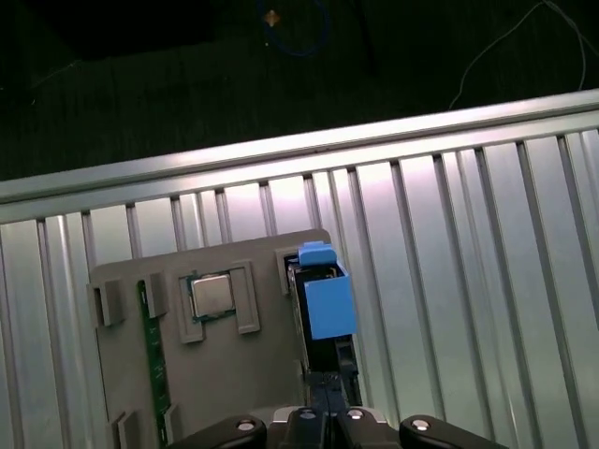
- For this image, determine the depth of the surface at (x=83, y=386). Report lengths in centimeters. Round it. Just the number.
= 31
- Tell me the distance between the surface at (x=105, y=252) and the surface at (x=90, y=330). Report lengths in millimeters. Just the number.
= 67
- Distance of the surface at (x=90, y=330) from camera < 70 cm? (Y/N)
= Y
